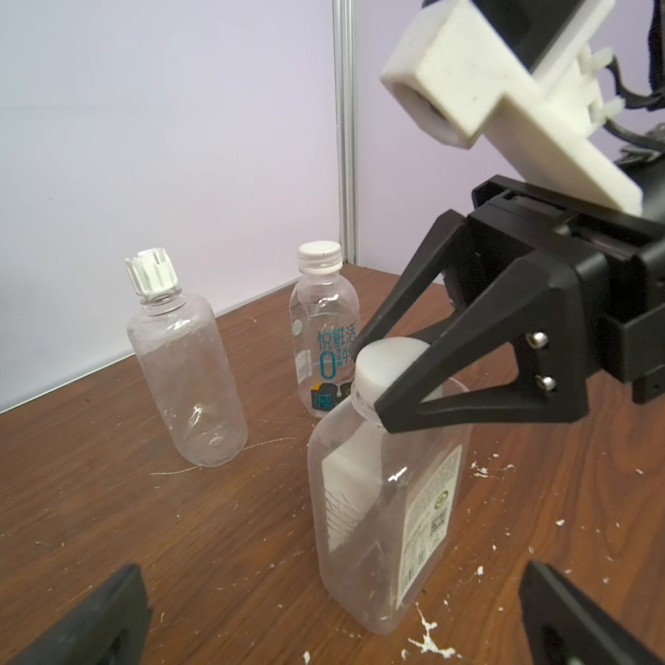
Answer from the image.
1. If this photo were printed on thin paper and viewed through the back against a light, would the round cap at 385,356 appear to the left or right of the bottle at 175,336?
Left.
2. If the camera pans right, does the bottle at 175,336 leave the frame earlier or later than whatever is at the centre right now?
Earlier.
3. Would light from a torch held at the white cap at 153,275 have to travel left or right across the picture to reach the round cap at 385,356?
Right.
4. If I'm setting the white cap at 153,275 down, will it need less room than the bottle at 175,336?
Yes.
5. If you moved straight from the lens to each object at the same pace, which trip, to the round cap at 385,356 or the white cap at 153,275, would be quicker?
The round cap.
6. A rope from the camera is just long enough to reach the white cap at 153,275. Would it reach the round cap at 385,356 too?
Yes.
